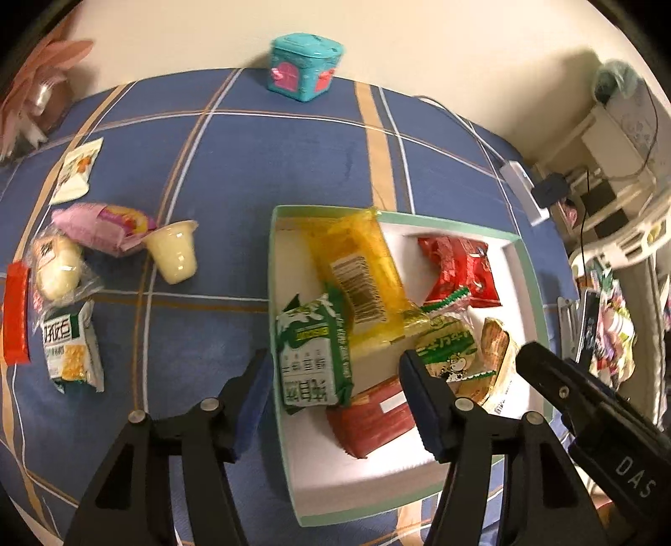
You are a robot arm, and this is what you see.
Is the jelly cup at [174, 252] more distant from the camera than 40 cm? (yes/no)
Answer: No.
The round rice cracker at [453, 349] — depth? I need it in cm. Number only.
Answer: 17.4
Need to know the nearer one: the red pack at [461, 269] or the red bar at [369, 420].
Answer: red bar
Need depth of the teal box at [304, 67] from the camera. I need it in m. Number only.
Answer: 0.221
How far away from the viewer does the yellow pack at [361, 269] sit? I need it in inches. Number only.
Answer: 6.3
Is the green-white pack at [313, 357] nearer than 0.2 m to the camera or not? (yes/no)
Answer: Yes.
